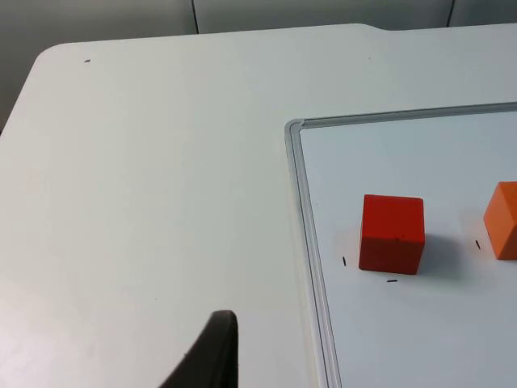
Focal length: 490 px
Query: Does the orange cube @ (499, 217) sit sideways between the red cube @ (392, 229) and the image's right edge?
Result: yes
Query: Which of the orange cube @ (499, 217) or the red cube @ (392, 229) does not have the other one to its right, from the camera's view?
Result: the orange cube
